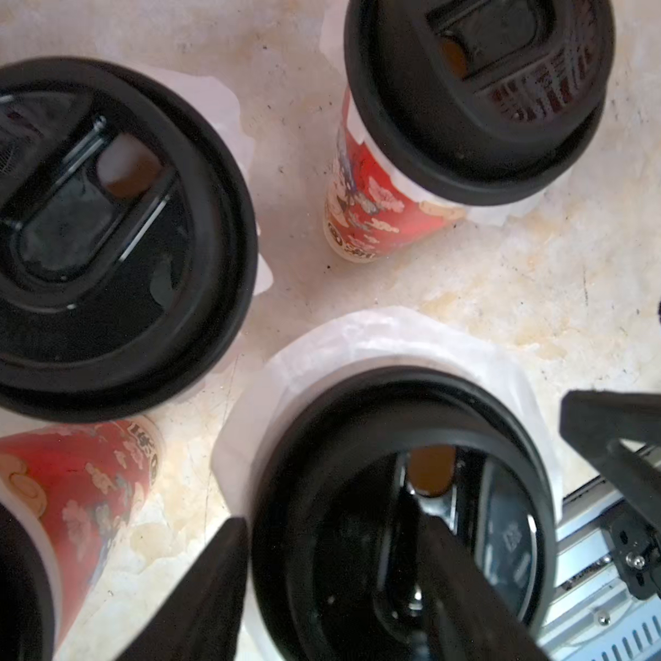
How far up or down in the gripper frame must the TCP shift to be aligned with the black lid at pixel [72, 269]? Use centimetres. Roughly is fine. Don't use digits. up: six centimetres
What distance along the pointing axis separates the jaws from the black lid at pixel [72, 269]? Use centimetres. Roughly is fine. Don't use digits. two centimetres
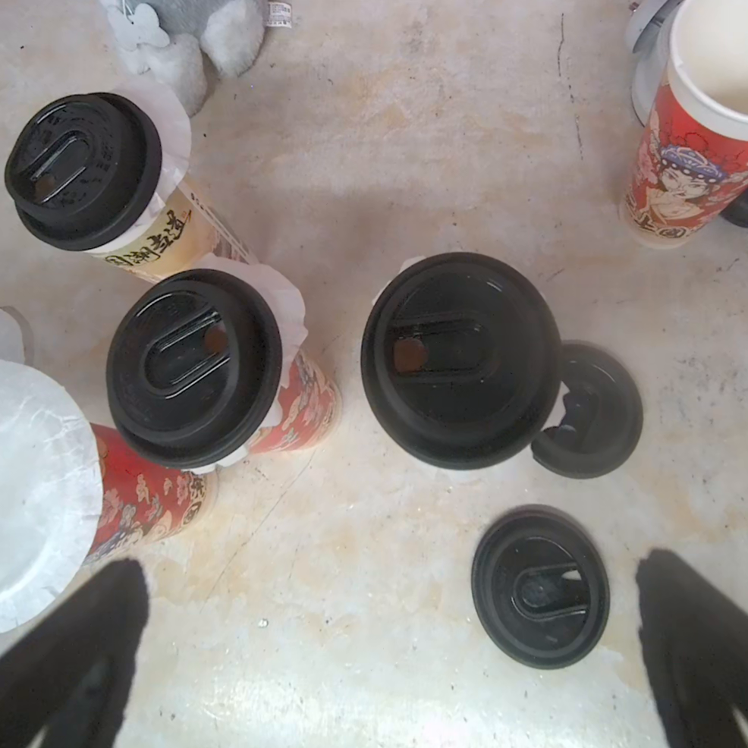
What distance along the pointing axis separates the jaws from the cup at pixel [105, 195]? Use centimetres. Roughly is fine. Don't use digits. twenty-one centimetres
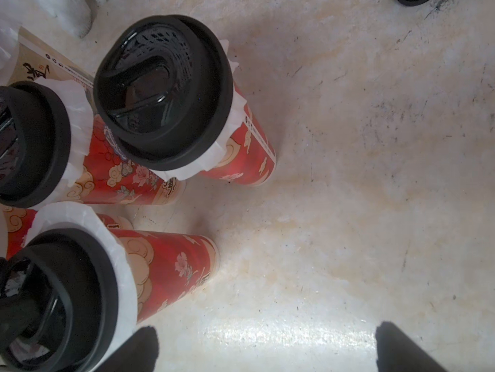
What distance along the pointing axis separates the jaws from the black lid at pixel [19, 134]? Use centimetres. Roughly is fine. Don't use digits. ten centimetres
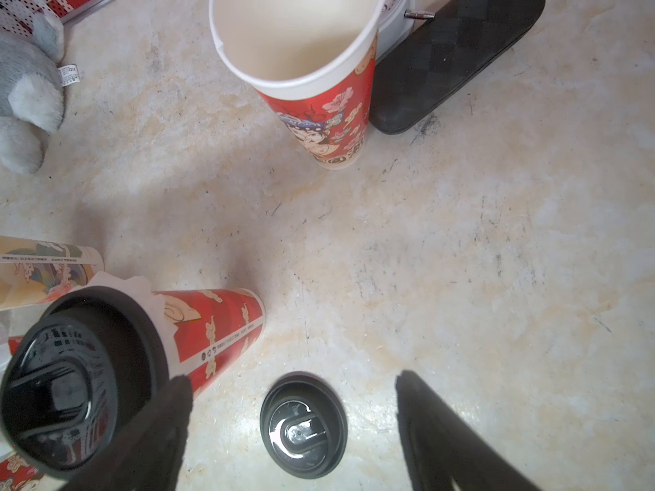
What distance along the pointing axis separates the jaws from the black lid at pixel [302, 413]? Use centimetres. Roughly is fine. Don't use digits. eleven centimetres
